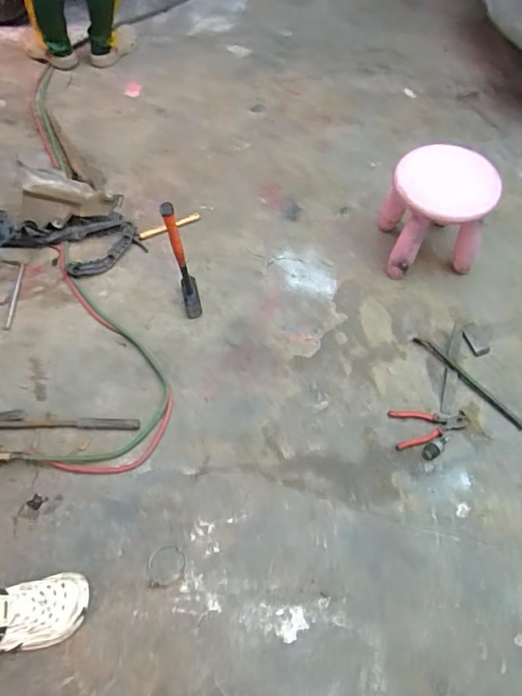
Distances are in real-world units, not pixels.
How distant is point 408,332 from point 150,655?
3.350ft

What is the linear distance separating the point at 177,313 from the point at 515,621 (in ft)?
3.64

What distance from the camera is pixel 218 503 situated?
3.716ft

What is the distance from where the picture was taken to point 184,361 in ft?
4.31

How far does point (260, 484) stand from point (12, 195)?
51.20 inches

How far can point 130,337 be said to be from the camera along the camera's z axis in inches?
53.31

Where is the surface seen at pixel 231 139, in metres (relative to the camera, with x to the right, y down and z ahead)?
(-0.109, -0.765, 1.726)

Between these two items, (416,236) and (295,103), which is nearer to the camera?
(416,236)

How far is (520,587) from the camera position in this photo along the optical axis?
3.382 feet

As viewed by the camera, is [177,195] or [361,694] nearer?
[361,694]

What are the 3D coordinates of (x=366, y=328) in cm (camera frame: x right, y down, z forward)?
(30.6, -5.6, 136.6)

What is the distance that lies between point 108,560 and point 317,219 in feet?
3.85

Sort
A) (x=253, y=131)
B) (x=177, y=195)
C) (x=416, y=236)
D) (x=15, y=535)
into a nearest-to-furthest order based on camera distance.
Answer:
(x=15, y=535), (x=416, y=236), (x=177, y=195), (x=253, y=131)

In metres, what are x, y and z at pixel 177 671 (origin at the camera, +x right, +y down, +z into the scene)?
(-0.174, 0.671, 0.976)

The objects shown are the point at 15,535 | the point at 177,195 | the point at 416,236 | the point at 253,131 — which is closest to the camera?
the point at 15,535

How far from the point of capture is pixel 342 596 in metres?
1.02

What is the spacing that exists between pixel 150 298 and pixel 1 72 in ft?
4.25

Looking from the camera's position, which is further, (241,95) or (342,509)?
(241,95)

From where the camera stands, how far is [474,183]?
1256 mm

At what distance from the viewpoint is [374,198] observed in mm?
1642

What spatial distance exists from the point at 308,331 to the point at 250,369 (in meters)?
0.21

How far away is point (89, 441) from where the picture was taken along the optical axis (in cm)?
119.1

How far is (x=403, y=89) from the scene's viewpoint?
6.634ft
